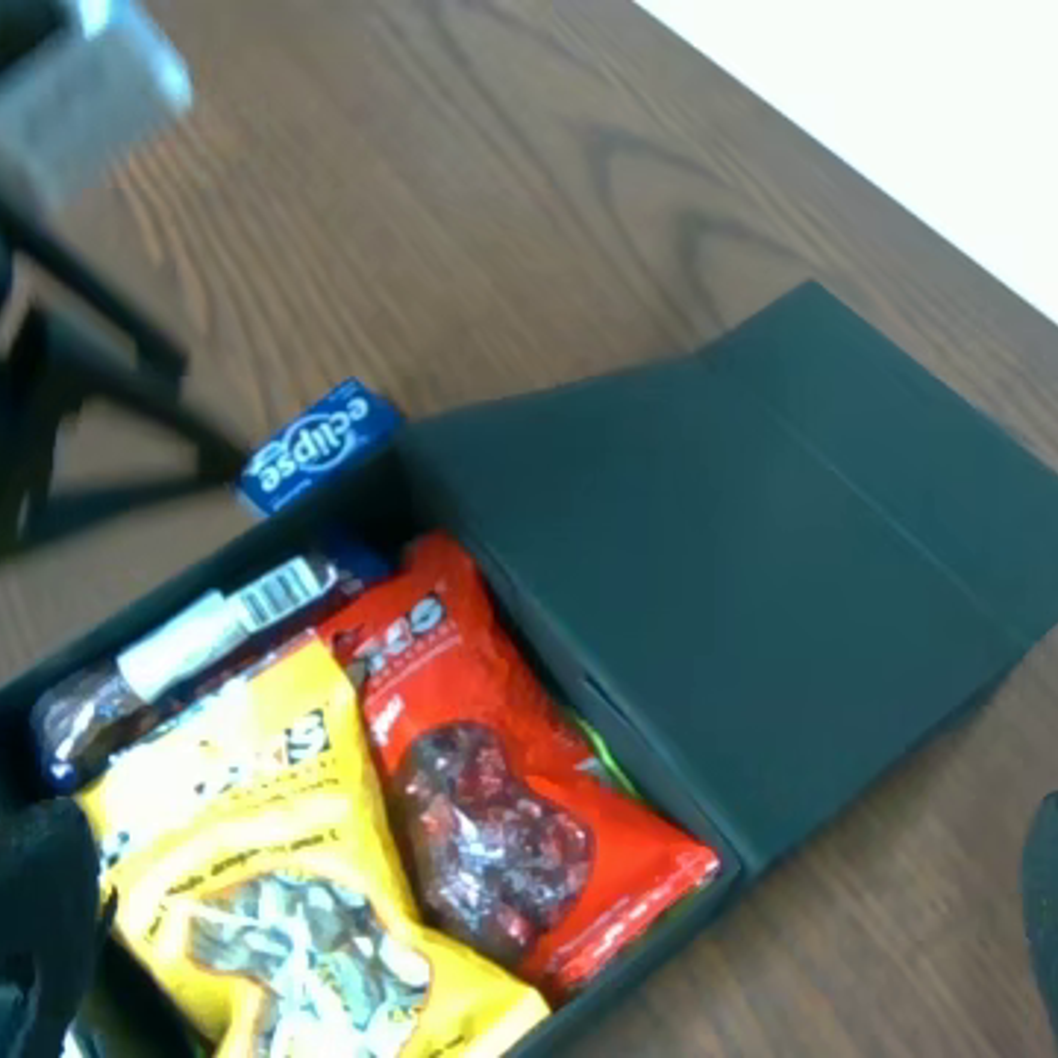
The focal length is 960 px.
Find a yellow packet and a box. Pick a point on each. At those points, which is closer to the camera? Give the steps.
Yellow packet: at (268, 924), depth: about 29.4 cm
Box: at (783, 553), depth: about 38.5 cm
Compare the depths: 29.4 < 38.5
Answer: yellow packet
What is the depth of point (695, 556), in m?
0.367
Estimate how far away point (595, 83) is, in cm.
58.2
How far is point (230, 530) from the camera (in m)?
0.439
